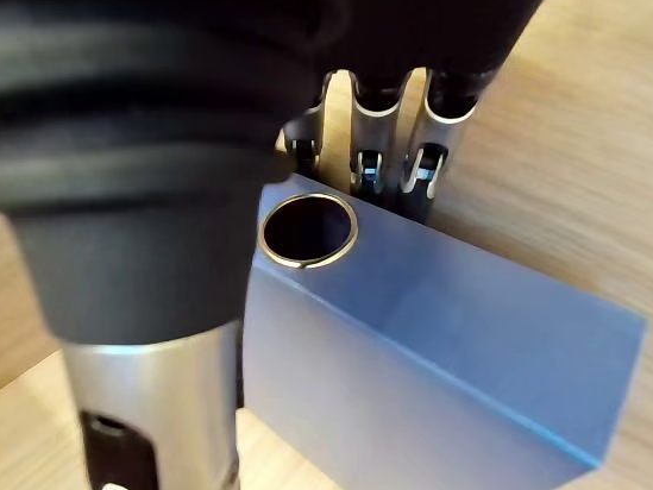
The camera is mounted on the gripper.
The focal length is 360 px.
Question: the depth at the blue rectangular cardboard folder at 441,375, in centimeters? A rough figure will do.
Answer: 9 centimeters

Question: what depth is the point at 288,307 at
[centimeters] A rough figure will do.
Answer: 12 centimeters

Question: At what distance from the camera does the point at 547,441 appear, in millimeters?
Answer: 80 millimeters

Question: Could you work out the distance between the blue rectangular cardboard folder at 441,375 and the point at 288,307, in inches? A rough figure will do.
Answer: 2 inches

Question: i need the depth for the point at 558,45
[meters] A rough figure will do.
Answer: 0.09 meters

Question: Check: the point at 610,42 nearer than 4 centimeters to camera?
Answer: No

